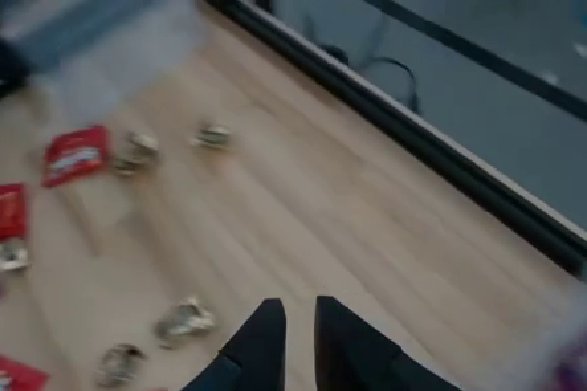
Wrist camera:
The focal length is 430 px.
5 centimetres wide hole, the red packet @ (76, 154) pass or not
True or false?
false
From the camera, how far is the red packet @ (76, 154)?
50.8 centimetres
